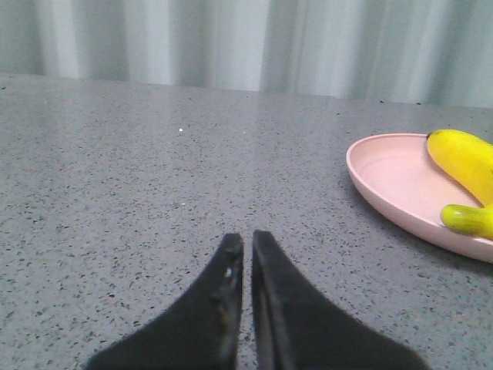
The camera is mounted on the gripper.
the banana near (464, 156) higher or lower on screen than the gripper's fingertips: higher
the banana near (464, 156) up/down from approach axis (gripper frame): down by 33 mm
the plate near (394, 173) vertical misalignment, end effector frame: down by 59 mm
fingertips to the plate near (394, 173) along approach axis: 237 mm
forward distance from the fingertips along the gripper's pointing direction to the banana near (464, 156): 214 mm
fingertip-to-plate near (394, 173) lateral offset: right by 143 mm
